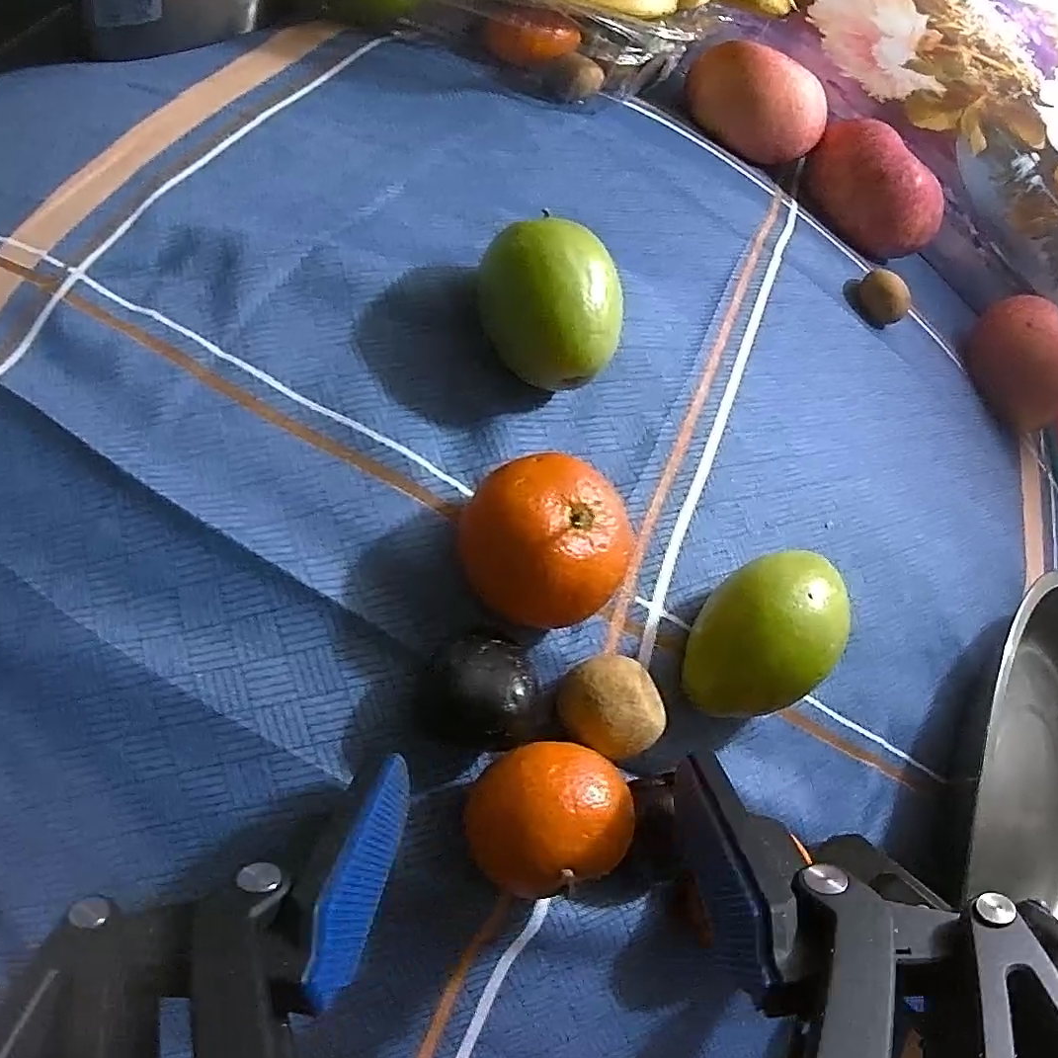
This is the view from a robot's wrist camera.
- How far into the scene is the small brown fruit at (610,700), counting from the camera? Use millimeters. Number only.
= 133
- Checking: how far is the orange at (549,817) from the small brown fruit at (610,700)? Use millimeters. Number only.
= 31
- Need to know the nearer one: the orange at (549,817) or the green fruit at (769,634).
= orange
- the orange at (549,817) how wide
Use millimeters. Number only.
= 36
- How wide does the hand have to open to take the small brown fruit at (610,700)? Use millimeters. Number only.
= 22
